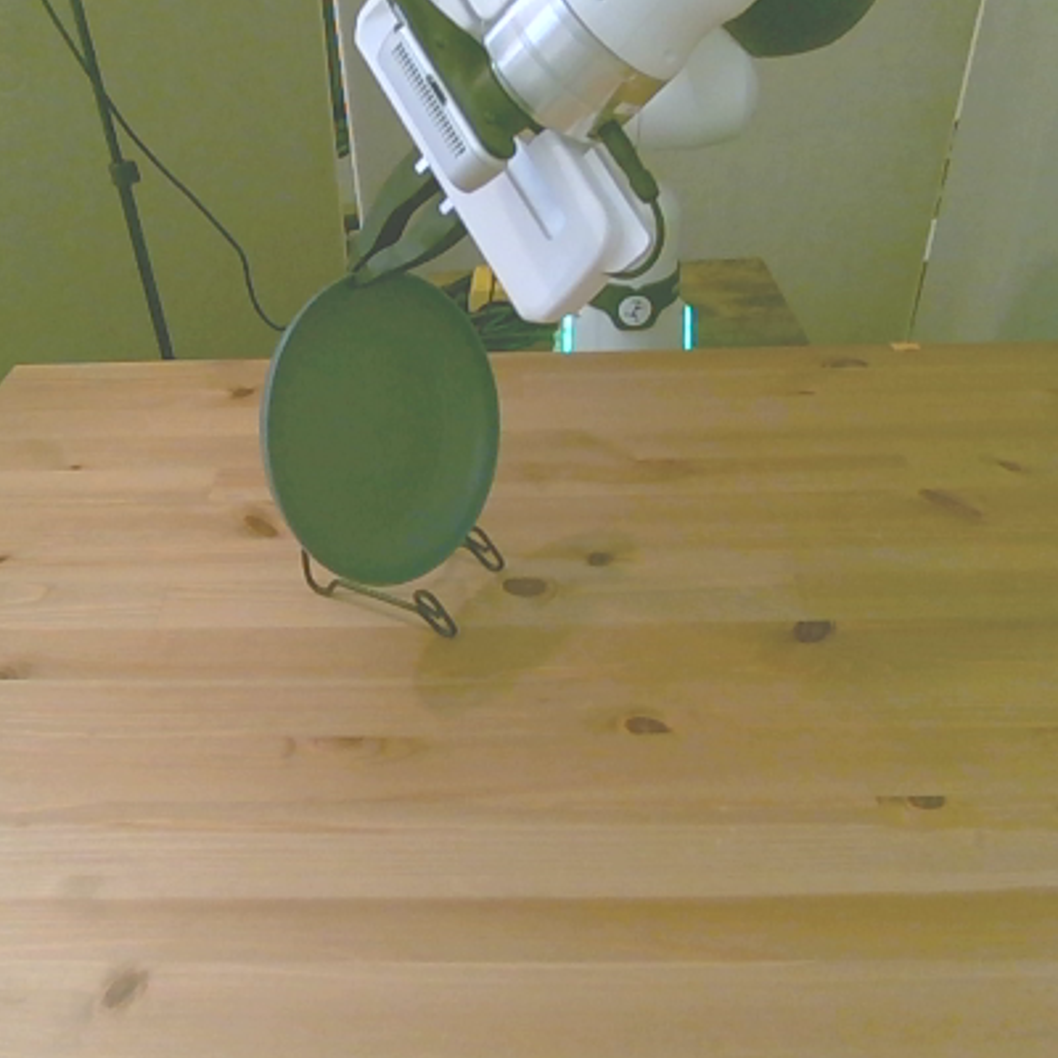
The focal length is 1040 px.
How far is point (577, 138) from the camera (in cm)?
50.8
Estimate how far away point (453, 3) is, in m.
0.51
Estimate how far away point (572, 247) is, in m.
0.51
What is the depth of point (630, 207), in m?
0.50
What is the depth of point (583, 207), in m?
0.50
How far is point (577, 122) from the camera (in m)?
0.49
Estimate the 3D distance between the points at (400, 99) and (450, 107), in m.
0.04
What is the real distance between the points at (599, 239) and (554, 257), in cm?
2.7
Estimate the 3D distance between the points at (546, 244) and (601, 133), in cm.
5.9
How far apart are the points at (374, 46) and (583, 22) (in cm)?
14.7
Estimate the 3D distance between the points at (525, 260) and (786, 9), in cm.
18.3
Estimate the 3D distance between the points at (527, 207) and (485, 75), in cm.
6.6
